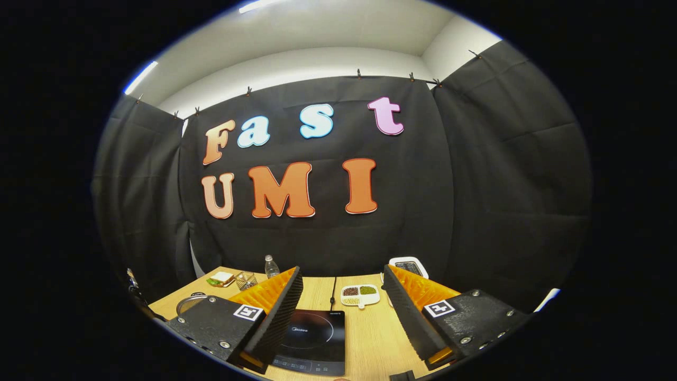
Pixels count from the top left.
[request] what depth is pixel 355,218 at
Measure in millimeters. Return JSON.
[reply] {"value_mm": 814}
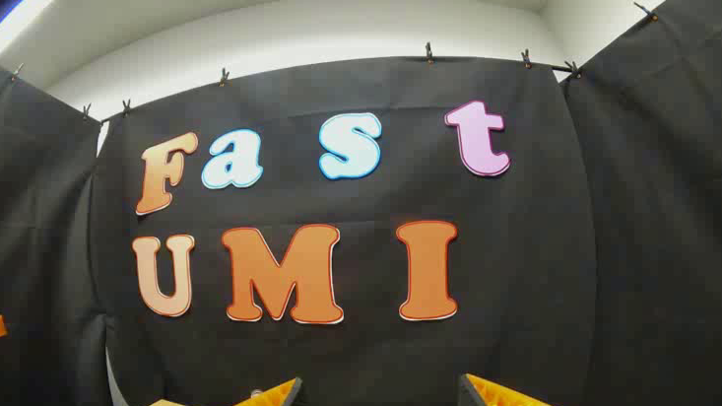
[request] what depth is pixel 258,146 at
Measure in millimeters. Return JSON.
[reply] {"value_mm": 943}
